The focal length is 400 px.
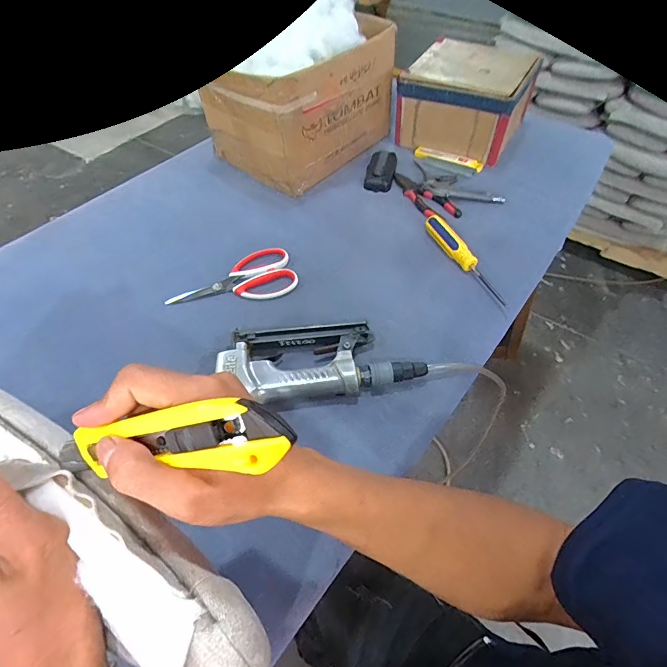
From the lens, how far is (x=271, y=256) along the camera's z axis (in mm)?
621

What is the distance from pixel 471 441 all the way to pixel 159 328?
3.136 feet

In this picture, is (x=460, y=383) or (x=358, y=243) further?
(x=358, y=243)

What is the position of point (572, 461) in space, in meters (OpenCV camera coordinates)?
(0.695, 0.372, 1.157)

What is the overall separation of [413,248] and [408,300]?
0.372ft

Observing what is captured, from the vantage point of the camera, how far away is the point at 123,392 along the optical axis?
0.700ft

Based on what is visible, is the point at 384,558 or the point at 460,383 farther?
the point at 460,383

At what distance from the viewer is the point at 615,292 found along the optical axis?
1.51 metres

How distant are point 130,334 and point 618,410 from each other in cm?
137.5

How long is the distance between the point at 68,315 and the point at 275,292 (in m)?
0.31

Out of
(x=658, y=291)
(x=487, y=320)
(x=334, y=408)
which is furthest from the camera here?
(x=658, y=291)

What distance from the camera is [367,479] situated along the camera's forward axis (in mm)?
266

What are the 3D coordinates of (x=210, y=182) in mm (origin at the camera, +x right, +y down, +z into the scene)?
(-238, -292, 766)

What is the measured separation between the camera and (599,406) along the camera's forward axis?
4.108 feet

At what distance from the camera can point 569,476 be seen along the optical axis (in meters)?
1.13

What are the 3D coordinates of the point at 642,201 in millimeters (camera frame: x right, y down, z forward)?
(1058, -452, 1362)

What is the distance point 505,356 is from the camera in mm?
1397

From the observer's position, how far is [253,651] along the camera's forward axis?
0.20m

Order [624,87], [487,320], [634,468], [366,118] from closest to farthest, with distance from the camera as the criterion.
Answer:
[487,320]
[366,118]
[634,468]
[624,87]

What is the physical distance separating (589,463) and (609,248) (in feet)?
3.01

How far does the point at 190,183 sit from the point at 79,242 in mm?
229

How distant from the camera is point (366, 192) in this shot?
29.89 inches

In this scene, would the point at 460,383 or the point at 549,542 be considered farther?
the point at 460,383
